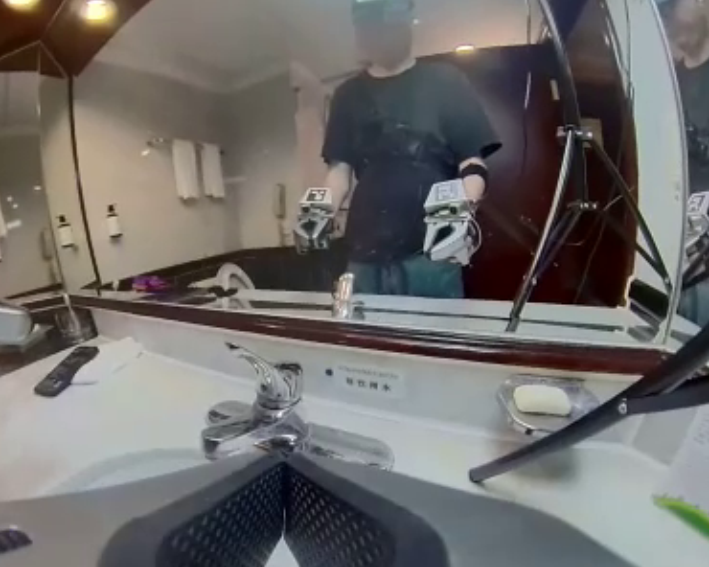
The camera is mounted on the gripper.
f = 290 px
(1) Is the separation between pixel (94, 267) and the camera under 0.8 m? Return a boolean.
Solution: False
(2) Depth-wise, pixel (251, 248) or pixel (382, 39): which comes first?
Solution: pixel (382, 39)
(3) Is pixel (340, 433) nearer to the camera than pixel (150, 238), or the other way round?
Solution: pixel (340, 433)
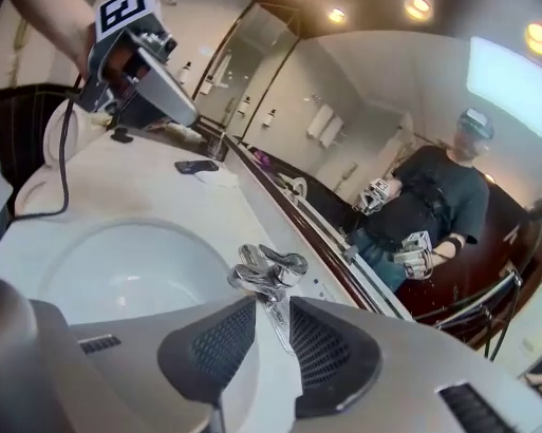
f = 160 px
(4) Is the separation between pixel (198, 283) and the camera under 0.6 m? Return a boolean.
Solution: True
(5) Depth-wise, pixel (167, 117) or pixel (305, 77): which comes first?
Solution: pixel (167, 117)
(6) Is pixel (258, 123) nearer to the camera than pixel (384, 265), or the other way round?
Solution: pixel (384, 265)
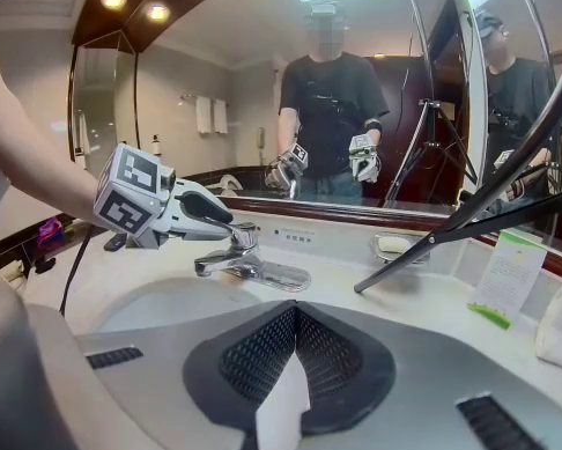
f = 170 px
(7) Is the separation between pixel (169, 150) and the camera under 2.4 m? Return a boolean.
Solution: True
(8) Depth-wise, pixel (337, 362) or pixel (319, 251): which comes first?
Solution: pixel (337, 362)
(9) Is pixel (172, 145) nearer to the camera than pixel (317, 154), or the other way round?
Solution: pixel (317, 154)
